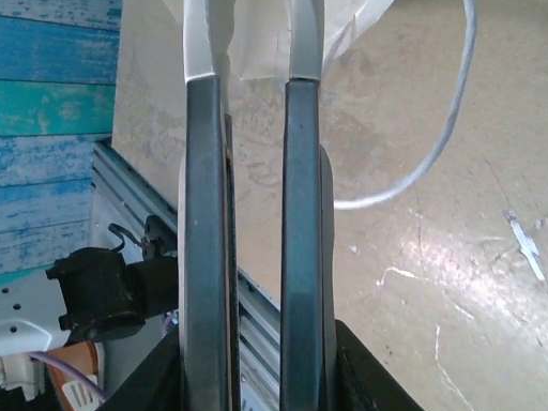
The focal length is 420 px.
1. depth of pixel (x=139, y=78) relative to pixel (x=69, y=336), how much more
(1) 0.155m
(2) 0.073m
(1) 0.155m
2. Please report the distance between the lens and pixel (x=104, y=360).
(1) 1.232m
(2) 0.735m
(2) 0.735m
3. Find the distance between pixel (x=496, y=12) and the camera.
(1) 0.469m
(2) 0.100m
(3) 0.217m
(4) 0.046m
(3) 0.217m
